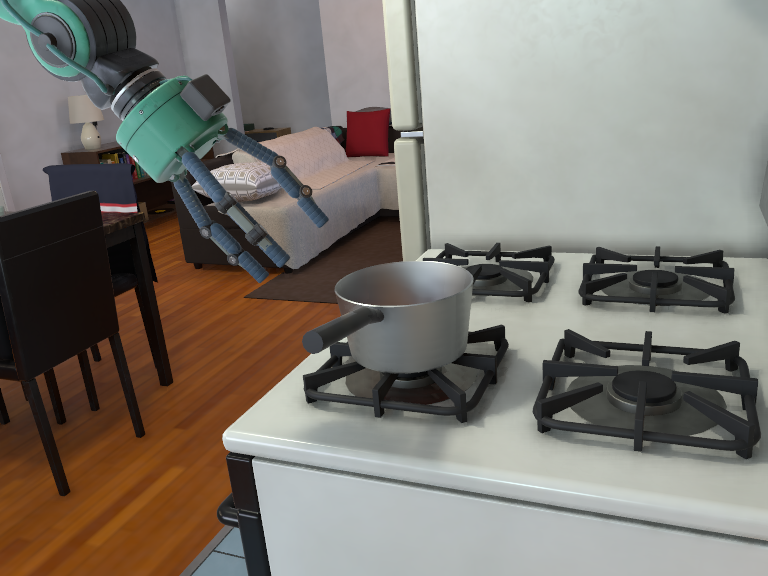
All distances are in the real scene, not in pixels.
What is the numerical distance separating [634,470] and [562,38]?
2.776ft

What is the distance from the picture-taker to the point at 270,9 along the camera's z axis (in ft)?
25.148

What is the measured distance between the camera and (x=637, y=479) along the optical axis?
0.642 m

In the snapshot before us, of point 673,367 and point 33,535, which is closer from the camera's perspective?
point 673,367

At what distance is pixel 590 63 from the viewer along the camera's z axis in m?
1.225

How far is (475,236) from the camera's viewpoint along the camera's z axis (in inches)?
55.68

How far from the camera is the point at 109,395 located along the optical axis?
9.710ft

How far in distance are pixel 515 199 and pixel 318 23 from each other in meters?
6.792

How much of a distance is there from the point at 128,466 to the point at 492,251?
173.8 cm

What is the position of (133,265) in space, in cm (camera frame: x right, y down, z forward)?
(-108.4, -9.7, 298.6)

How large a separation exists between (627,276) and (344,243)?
3876mm

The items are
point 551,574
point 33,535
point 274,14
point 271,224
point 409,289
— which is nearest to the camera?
point 551,574

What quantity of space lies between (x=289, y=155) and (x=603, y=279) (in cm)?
428.2

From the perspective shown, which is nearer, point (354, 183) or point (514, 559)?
point (514, 559)

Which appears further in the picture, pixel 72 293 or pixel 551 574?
pixel 72 293

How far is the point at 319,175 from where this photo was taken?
5179 millimetres

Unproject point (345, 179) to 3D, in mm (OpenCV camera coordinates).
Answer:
(-276, -778, 4945)

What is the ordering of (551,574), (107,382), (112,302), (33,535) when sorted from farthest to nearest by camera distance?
(107,382), (112,302), (33,535), (551,574)

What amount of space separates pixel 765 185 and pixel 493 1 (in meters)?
0.566

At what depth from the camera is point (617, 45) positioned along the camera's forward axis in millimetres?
1199

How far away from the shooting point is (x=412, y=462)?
0.705 metres

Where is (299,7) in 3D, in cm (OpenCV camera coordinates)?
(-92.2, -306.2, 753.1)

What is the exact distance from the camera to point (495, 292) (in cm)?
109.8
